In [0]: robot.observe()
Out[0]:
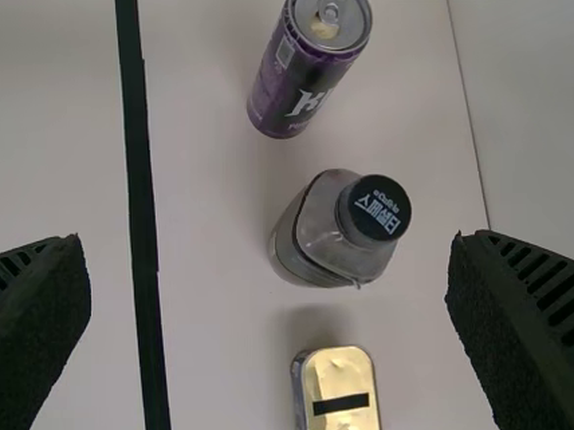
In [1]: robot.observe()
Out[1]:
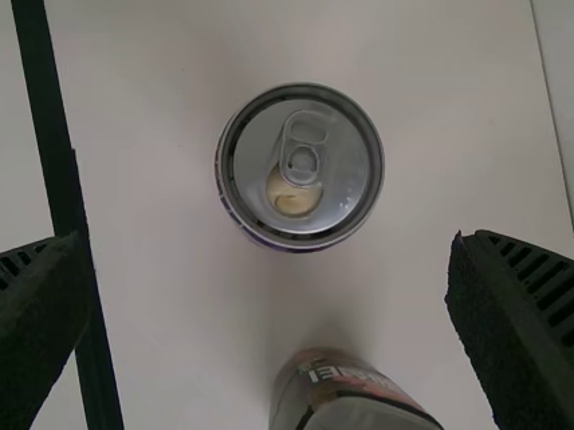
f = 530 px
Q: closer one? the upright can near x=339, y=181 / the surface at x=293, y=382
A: upright can near x=339, y=181
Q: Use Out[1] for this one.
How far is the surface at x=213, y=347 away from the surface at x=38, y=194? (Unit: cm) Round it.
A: 14
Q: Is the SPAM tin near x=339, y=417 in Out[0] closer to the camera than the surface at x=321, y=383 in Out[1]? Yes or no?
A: No
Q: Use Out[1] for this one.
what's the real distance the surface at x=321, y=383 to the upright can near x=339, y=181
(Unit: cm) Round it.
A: 10
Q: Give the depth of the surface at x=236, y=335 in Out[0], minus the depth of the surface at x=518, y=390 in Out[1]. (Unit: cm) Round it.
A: 34
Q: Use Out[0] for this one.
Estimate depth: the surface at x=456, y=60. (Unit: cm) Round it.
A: 52
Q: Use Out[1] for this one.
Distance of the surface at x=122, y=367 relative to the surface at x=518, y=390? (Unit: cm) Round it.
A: 27
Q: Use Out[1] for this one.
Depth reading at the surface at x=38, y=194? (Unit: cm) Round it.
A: 31
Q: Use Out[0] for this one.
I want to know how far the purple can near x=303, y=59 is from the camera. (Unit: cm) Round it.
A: 33
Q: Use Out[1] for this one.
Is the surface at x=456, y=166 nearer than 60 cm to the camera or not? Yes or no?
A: Yes
